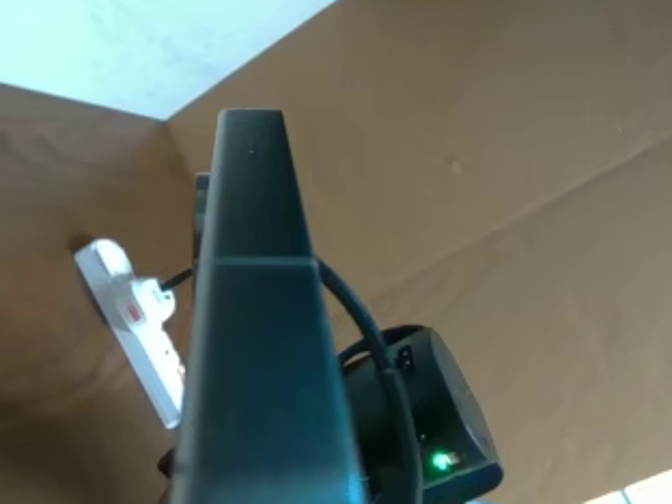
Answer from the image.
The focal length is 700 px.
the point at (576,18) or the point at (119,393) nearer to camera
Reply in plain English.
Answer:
The point at (119,393) is closest.
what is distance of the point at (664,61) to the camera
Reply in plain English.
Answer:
The depth is 94.7 cm.
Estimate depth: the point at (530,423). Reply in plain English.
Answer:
Estimated at 102.1 cm.
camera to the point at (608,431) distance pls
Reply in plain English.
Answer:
The point at (608,431) sits about 99.4 cm away.
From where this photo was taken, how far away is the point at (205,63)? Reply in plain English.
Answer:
101.5 cm.
